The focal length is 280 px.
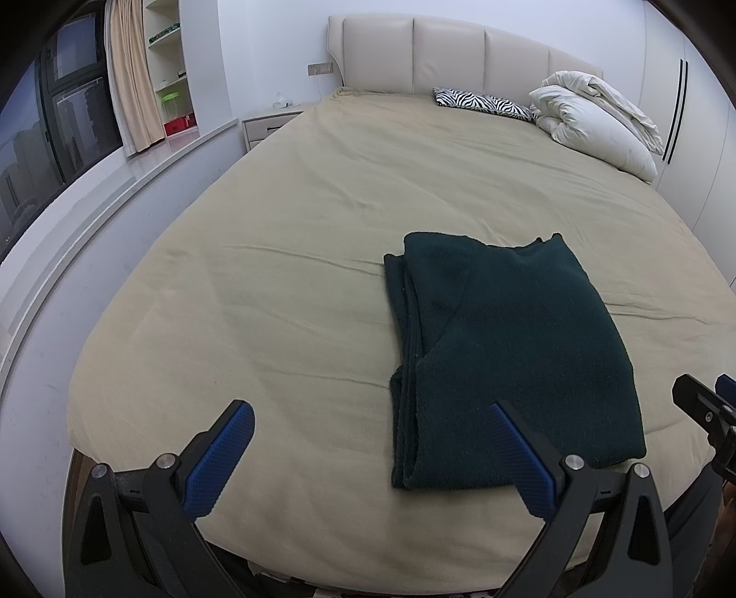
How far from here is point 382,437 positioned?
20.0 cm

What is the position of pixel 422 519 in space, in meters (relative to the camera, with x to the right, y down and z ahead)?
(0.039, 0.140, 0.160)

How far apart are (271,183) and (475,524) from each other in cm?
56.2

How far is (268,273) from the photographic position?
30.5 cm

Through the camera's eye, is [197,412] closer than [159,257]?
Yes

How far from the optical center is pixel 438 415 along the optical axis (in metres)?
0.195

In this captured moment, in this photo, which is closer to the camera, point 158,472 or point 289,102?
point 158,472

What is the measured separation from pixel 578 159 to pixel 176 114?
2844 millimetres

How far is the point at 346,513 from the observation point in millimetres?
164

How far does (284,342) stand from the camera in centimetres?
25.1

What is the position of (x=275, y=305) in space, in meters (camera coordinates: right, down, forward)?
(-0.093, -0.014, 0.278)

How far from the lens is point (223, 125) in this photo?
4.753ft

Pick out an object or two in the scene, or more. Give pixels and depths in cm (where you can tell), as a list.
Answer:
- nightstand [271,124]: 157.7 cm
- padded headboard [442,60]
- bed [284,258]: 32.0 cm
- dark green knitted garment [511,350]: 22.8 cm
- bundled white duvet [598,122]
- zebra-print cushion [481,102]: 113.0 cm

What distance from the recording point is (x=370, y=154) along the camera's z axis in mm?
549

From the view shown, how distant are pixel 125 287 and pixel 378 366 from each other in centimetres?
39.0

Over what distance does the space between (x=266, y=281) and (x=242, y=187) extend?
29.4 cm

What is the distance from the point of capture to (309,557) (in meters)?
0.142

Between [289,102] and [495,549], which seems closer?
[495,549]
